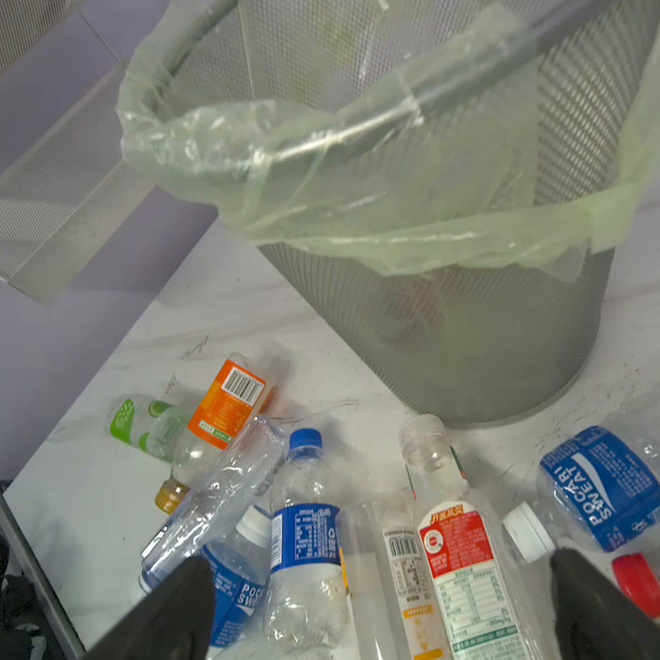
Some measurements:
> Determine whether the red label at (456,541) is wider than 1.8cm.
Yes
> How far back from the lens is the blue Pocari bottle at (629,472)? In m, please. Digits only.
0.238
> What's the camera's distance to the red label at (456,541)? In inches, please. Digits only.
10.0
